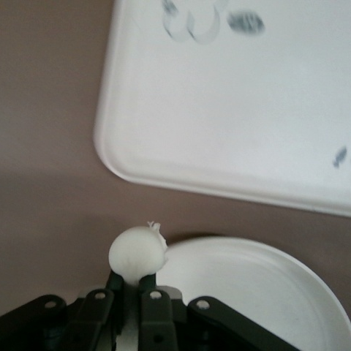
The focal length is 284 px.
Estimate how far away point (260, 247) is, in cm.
21.0
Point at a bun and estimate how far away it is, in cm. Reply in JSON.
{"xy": [137, 252], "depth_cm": 13.2}
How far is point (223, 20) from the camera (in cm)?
22.3
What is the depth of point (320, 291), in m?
0.205
